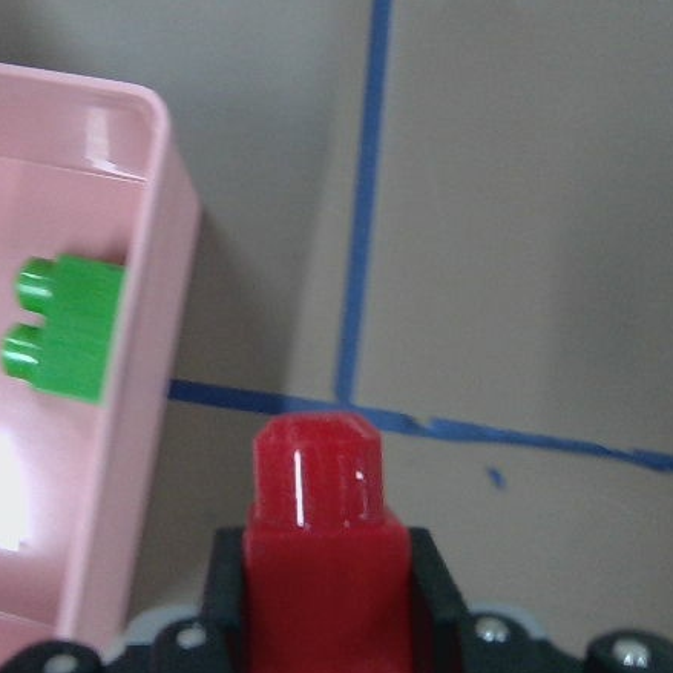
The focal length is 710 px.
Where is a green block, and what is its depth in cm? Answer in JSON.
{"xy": [62, 353], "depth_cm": 31.3}
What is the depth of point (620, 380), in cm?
32.0
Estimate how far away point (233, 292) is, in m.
0.344
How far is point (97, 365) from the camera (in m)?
0.311
